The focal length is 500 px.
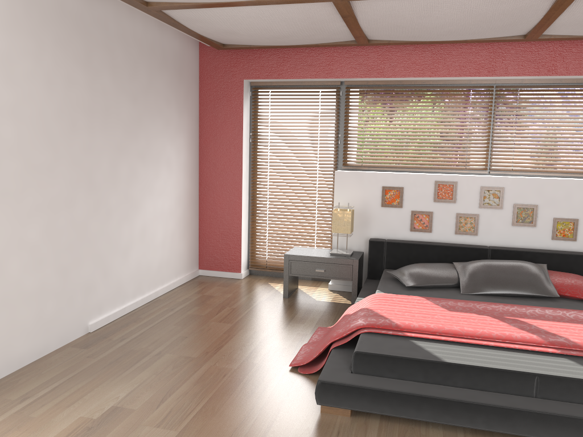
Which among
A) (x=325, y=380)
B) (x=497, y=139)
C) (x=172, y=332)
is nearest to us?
(x=325, y=380)

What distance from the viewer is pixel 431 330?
2982 millimetres

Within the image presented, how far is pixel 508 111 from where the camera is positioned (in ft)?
15.8

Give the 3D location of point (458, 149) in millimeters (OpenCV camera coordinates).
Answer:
(1625, -667, 4910)

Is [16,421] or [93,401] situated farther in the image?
[93,401]

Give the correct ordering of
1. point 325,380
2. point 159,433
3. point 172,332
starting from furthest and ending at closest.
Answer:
point 172,332 → point 325,380 → point 159,433

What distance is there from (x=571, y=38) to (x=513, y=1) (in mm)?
1323

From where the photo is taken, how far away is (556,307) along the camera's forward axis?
365cm

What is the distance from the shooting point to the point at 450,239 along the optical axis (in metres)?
4.76

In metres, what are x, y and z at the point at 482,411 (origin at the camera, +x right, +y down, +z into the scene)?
(0.93, 0.94, 2.45)

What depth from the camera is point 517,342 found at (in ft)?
9.34

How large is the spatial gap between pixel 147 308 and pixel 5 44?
2.35 metres

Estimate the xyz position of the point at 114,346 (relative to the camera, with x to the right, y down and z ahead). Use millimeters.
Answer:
(-1232, 891, 3520)

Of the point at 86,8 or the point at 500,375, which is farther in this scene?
the point at 86,8

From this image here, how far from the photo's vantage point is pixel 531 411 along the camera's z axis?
2400 mm

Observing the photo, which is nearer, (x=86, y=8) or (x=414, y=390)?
(x=414, y=390)

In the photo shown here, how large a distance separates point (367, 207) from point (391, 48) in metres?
1.53

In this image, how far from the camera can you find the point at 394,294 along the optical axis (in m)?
3.78

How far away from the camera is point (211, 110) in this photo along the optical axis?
5.32 meters

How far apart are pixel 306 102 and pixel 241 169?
98cm

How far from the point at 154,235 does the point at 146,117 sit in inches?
41.7

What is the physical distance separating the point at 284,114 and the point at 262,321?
2323 mm

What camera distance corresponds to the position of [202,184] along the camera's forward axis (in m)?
5.45
